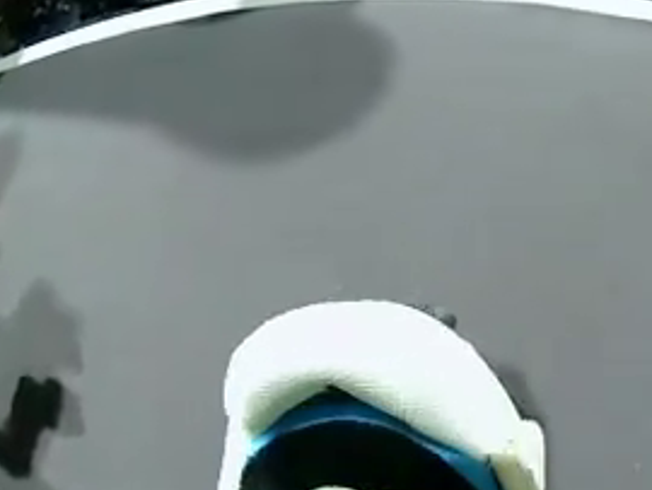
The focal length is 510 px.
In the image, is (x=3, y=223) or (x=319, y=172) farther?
(x=3, y=223)

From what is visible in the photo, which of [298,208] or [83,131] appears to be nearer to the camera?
[298,208]

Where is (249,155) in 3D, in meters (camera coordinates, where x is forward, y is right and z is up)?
(0.267, -0.041, 0.048)

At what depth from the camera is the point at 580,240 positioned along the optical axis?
200 millimetres

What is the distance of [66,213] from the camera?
11.42 inches

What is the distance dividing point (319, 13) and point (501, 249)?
0.700 feet

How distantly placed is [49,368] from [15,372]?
3.0 cm

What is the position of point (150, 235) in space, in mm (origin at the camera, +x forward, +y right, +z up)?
(259, -92, 8)

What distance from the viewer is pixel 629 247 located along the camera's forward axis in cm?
19.2

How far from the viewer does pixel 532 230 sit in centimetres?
20.7

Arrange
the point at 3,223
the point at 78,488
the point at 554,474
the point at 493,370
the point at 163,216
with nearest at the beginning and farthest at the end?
the point at 554,474 → the point at 493,370 → the point at 78,488 → the point at 163,216 → the point at 3,223

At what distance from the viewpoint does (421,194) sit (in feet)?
0.751

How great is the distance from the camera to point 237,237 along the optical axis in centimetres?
24.3

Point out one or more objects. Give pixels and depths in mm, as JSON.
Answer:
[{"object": "blue insole", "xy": [310, 486], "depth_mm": 96}]

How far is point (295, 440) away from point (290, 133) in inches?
7.85

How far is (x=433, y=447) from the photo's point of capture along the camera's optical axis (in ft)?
0.273

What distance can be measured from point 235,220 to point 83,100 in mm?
203

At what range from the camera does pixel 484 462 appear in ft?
0.272
